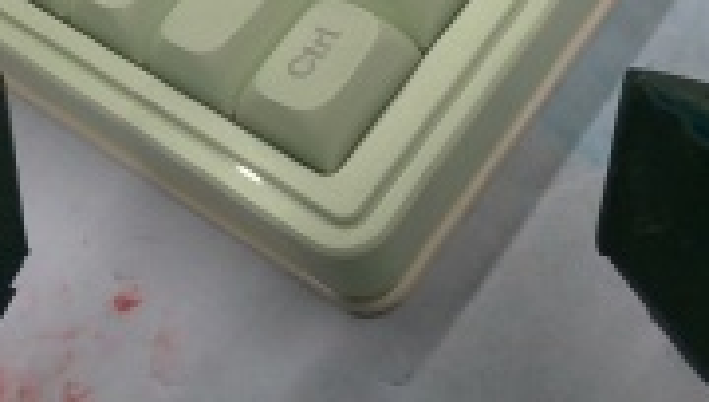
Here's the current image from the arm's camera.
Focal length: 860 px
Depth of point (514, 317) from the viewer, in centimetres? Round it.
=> approximately 13 centimetres
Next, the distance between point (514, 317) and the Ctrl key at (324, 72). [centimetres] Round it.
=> approximately 4 centimetres
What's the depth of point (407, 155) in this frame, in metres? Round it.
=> approximately 0.12 metres
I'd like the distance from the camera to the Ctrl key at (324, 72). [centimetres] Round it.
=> approximately 12 centimetres
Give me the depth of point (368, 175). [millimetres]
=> approximately 117 millimetres
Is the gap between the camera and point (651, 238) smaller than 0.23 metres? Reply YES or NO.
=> YES
